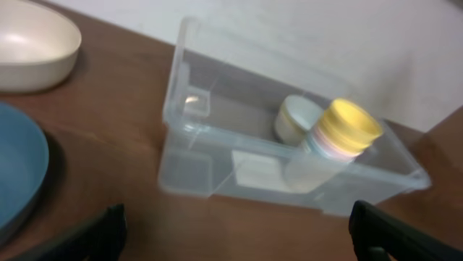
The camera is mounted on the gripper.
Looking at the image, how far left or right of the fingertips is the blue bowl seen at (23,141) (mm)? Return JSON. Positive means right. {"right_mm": -216}
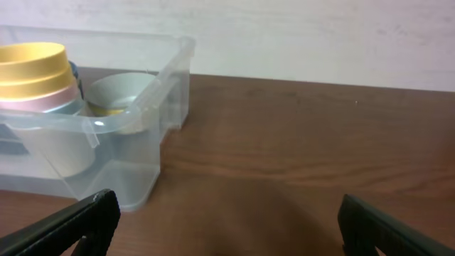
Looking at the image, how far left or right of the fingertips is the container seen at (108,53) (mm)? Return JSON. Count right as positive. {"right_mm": -214}
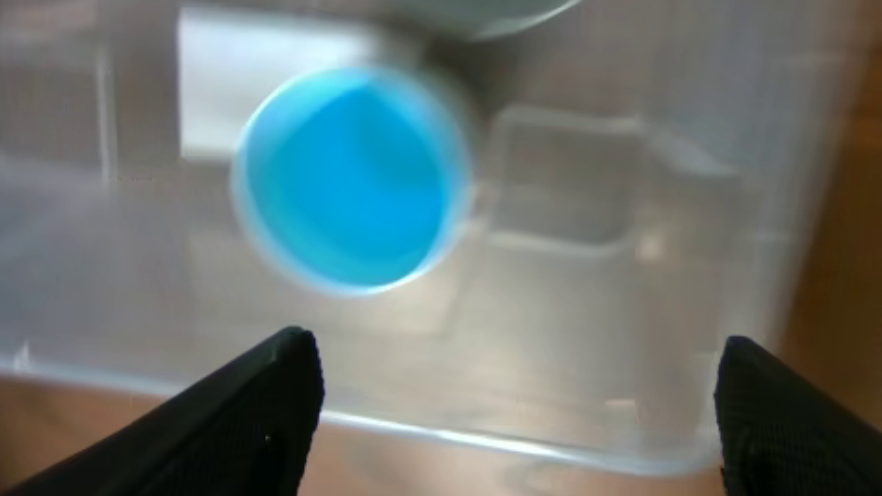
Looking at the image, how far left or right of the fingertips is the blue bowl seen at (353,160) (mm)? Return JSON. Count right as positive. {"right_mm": -61}
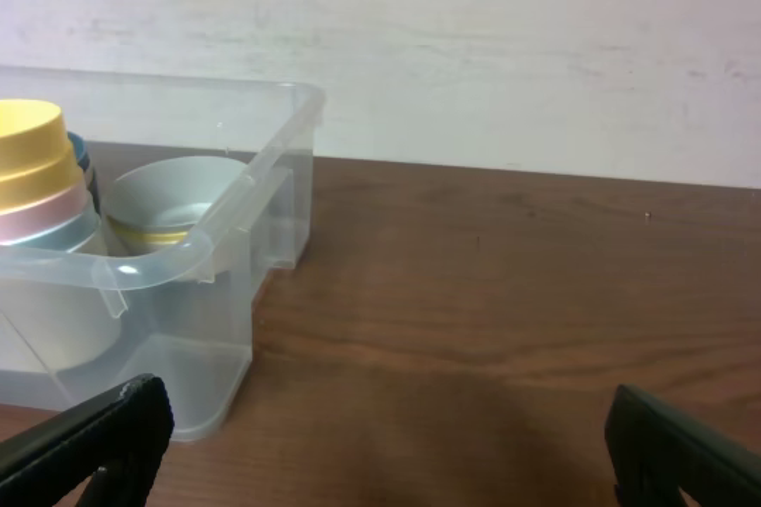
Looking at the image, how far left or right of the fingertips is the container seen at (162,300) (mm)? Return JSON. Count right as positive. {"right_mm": -94}
